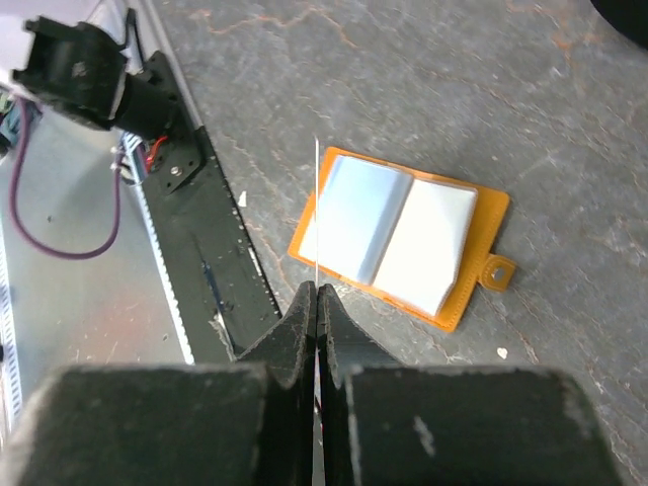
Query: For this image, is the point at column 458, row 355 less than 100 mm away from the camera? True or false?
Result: false
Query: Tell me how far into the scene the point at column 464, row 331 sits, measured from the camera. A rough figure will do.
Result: Around 279 mm.
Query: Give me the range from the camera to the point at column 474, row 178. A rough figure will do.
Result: Approximately 290 mm.
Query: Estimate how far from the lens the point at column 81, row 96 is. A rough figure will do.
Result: Around 365 mm.
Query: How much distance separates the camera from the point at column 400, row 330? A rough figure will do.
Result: I'd estimate 303 mm.
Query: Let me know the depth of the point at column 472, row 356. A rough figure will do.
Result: 274 mm or so.
